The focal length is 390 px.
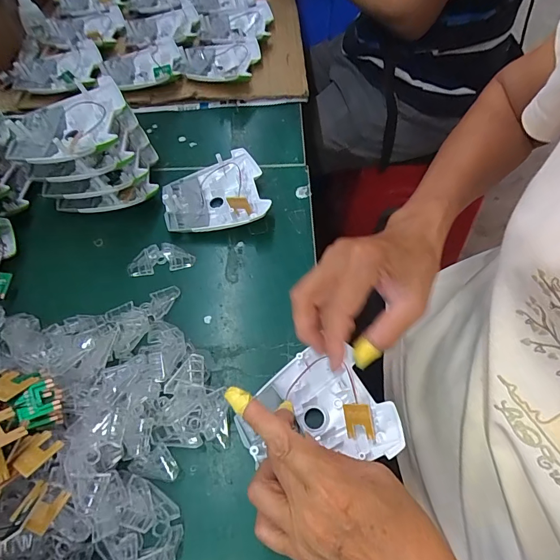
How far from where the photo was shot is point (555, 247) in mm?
236

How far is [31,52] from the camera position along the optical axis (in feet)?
1.99

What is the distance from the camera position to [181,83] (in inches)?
20.91

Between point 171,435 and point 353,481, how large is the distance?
0.14 m

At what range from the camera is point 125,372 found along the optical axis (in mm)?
317

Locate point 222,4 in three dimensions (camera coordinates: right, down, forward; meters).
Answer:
(-0.096, -0.455, 0.645)

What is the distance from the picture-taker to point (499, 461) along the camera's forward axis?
30.9cm

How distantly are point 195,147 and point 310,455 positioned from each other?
1.296 feet

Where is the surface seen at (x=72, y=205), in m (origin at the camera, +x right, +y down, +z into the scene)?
(-0.223, -0.080, 0.419)

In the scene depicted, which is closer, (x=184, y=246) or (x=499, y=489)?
(x=499, y=489)

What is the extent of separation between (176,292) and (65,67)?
0.43 meters

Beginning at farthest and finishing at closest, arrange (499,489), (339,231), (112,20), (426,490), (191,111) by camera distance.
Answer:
(339,231), (112,20), (191,111), (426,490), (499,489)

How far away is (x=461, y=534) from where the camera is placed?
0.33 metres

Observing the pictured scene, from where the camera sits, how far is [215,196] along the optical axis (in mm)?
435

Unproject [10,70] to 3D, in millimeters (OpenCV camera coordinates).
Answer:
(-382, -296, 553)

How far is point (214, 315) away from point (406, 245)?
0.18 metres

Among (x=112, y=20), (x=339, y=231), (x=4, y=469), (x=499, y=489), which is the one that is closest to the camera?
(x=4, y=469)

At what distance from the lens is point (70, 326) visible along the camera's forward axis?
35.0 cm

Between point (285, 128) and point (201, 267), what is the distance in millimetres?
230

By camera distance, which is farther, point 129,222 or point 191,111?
point 191,111

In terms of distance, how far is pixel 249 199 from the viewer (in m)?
0.42

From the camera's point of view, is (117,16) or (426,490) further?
(117,16)

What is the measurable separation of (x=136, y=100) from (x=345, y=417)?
482 mm
